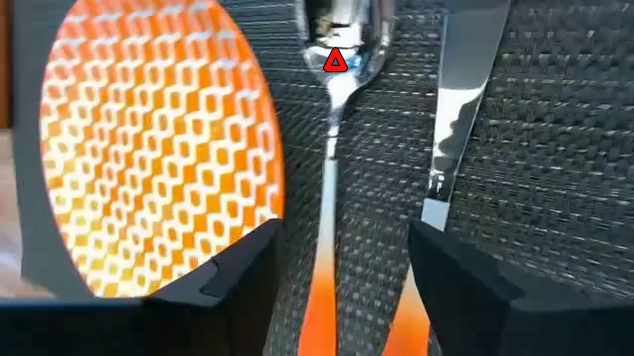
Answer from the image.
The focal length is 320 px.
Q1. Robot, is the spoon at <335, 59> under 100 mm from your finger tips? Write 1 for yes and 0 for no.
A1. 1

